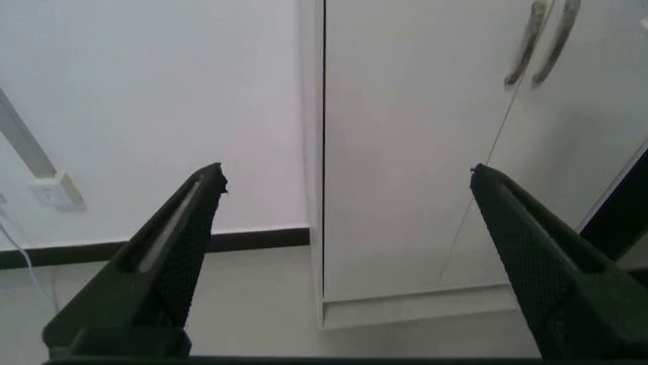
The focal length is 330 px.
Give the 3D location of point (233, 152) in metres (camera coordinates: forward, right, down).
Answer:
(0.809, -0.213, -0.084)

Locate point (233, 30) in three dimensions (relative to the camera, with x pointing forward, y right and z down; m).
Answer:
(0.644, -0.171, -0.306)

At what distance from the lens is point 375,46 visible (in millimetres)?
390

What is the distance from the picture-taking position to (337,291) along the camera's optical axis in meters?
0.736

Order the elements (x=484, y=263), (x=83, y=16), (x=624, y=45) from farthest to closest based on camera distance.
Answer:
(x=484, y=263) > (x=83, y=16) > (x=624, y=45)

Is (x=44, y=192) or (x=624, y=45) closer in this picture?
(x=624, y=45)

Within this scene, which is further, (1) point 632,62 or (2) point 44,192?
(2) point 44,192

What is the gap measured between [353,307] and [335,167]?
0.535 m

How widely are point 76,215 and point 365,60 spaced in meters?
0.879

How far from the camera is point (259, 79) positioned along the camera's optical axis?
70.6cm

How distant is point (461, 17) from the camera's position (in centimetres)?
38.4

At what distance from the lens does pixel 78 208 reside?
0.858 metres

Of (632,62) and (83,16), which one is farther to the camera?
(83,16)

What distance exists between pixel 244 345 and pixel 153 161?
0.513 meters

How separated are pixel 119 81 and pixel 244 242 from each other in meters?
0.538

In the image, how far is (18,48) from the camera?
2.033 feet

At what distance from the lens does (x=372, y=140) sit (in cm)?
47.8

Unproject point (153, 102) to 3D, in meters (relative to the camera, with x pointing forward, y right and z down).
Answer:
(0.712, -0.362, -0.182)

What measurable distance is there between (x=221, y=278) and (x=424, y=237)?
0.609 m

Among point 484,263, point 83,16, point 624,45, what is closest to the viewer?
point 624,45

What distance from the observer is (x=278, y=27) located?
647 mm

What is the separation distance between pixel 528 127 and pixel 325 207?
1.116 feet

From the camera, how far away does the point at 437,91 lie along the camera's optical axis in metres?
0.442
